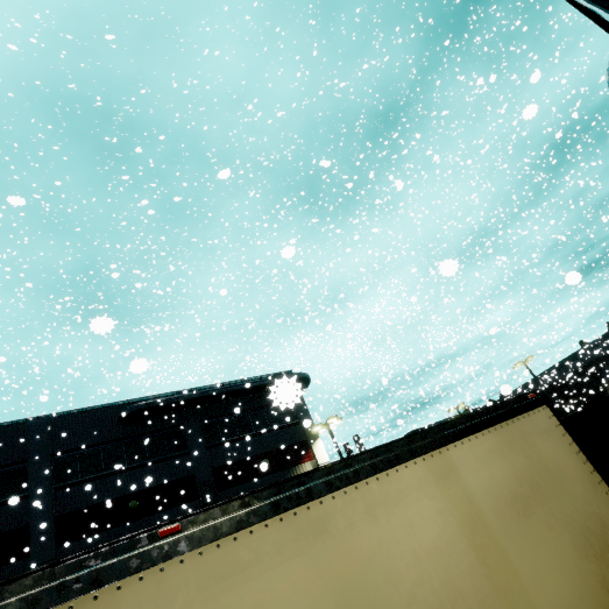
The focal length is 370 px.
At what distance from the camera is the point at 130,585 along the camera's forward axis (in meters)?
2.18

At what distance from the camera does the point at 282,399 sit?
1.93 metres

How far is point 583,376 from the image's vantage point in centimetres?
4650

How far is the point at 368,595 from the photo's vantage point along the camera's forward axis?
8.49 ft

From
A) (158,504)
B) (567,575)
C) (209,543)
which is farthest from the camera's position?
(158,504)

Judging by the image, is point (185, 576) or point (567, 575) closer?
point (185, 576)

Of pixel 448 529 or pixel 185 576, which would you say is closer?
pixel 185 576

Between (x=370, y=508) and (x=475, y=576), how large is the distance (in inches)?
40.7

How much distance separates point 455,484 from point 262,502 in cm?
193

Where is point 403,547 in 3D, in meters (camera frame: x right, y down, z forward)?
(0.80, 1.97, 2.90)

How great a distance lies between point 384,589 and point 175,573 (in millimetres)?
1516

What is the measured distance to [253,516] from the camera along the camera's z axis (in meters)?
2.64

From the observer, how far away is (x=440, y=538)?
10.1ft

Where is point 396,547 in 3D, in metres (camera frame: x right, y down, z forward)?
(0.74, 1.95, 2.88)

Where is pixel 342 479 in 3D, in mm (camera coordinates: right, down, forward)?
(329, 1485, 3078)

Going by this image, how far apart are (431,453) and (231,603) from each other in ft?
7.25

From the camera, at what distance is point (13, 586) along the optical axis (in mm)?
2029

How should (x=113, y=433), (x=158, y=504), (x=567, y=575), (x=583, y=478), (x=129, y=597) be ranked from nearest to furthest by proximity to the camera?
(x=129, y=597), (x=567, y=575), (x=583, y=478), (x=158, y=504), (x=113, y=433)

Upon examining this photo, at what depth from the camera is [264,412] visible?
1052 inches

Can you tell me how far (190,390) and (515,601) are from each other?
24.6 meters

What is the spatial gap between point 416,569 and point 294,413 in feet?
83.7

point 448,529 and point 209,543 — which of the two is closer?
point 209,543

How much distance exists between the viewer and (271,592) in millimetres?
2398
